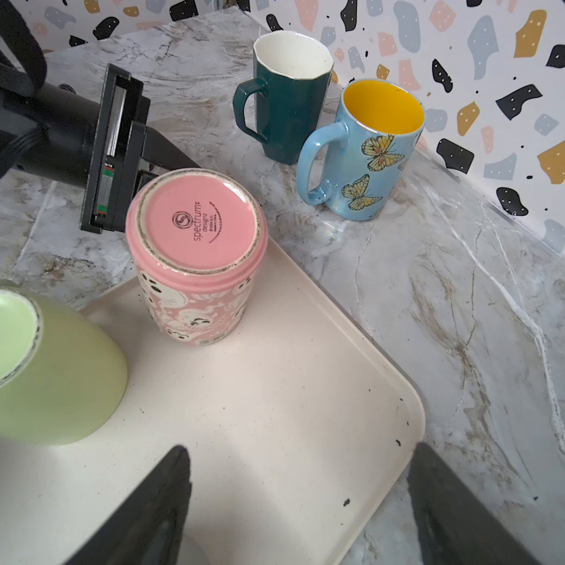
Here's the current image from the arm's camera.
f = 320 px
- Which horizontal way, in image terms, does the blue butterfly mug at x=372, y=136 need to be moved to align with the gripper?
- left
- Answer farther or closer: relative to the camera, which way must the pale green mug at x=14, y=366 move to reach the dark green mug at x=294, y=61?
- farther
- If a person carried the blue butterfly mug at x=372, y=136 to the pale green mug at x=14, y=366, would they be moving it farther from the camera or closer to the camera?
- closer
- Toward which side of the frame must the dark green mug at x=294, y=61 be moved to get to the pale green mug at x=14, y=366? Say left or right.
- left
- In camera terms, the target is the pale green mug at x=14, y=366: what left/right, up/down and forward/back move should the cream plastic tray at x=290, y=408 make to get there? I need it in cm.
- left: 13.7 cm; up: 6.1 cm; back: 10.7 cm
